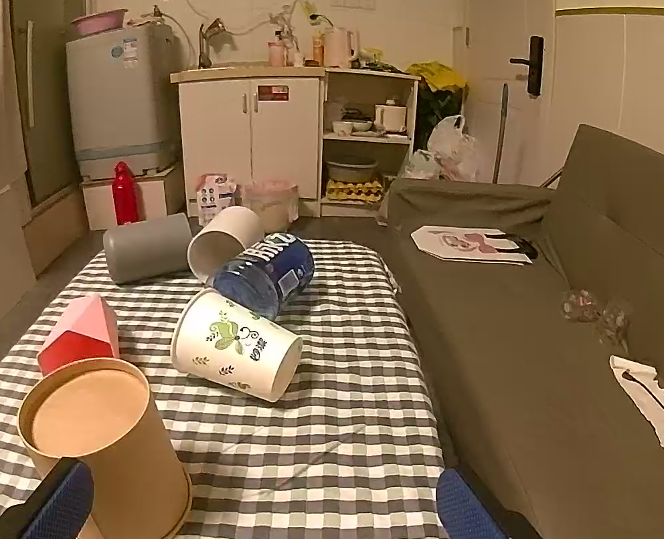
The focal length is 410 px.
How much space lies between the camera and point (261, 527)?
0.20m

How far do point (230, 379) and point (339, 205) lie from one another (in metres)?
1.97

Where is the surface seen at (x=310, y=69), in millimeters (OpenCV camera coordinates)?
(-68, -997, 1875)

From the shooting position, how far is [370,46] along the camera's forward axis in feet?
7.15

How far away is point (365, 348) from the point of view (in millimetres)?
367

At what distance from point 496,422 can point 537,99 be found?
139.0 cm

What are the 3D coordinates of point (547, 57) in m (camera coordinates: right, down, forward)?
(0.858, -0.852, 1.298)

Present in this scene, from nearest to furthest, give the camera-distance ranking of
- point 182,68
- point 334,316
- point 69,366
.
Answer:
1. point 69,366
2. point 334,316
3. point 182,68

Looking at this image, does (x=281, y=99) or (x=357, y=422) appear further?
(x=281, y=99)

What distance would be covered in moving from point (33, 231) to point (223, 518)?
1802 millimetres

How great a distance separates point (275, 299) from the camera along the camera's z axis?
1.176ft

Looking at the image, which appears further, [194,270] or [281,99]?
[281,99]

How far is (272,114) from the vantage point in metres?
1.96

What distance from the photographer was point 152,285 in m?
0.45

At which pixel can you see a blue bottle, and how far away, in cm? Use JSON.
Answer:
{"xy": [268, 275], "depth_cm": 35.7}

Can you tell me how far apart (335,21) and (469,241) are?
168.3cm

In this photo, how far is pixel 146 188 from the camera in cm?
193.5

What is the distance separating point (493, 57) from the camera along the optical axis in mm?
1750

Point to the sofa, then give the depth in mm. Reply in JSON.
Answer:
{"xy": [602, 329], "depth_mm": 817}
